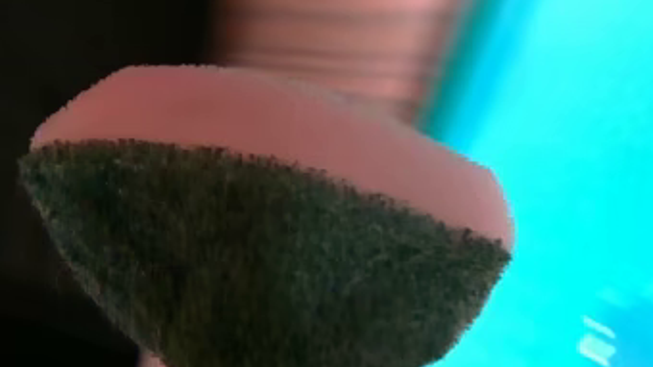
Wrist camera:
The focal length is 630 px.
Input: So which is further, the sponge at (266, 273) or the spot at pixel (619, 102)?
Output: the spot at pixel (619, 102)
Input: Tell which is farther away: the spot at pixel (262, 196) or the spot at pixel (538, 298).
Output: the spot at pixel (538, 298)
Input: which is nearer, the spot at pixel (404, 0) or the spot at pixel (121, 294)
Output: the spot at pixel (121, 294)
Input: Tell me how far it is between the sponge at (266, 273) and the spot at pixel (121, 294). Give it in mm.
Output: 17 mm
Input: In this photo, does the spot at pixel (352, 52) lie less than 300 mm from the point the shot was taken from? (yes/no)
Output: yes
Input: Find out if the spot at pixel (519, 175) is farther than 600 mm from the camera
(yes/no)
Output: no
